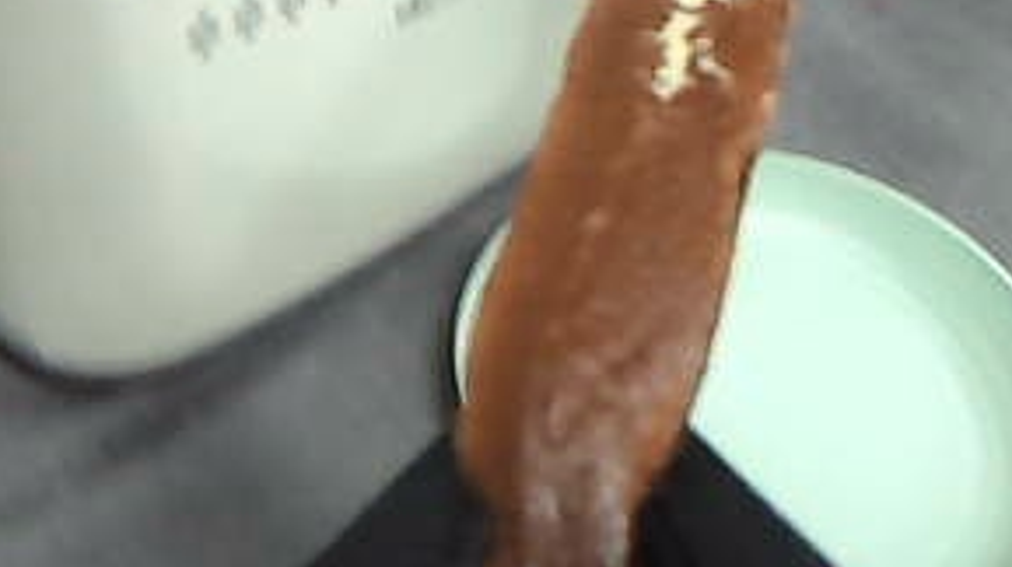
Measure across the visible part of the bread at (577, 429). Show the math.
Real span ≈ 1.5 cm
Opposite edges: (461, 412), (680, 445)
Span in the image = sqrt((680 - 461)^2 + (445 - 412)^2) = 221 px
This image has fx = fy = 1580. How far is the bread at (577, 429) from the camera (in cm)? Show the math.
Distance = focal length * real span / span in the image = 1580 * 1.5 / 221 = 10.7 cm
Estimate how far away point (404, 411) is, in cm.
50.1
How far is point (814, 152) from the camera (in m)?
0.615
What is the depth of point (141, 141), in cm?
41.3
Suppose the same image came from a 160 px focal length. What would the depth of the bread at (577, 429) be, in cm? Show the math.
Distance = focal length * real span / span in the image = 160 * 1.5 / 221 = 1.1 cm
